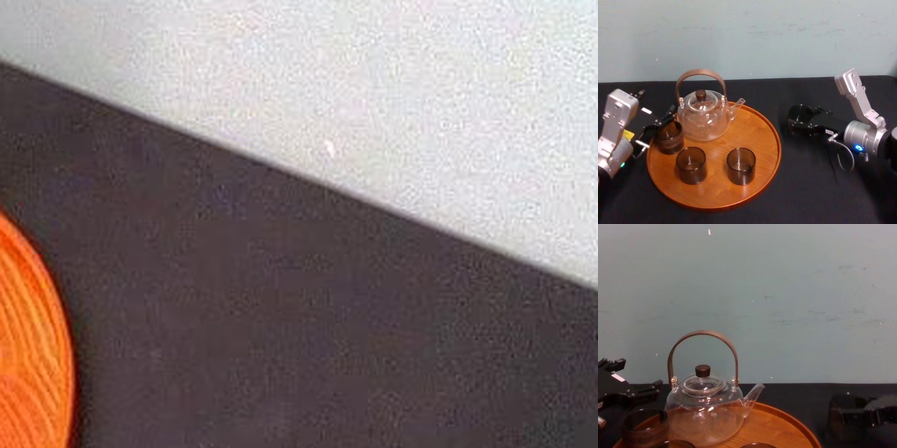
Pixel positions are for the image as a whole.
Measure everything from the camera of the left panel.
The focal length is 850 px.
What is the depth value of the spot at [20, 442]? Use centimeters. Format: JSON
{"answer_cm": 26.3}
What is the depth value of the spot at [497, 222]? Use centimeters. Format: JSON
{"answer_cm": 37.4}
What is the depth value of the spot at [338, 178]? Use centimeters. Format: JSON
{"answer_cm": 40.8}
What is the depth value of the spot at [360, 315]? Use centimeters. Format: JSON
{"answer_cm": 33.3}
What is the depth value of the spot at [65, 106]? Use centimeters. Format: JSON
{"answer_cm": 45.1}
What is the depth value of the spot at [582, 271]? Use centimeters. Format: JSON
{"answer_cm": 36.3}
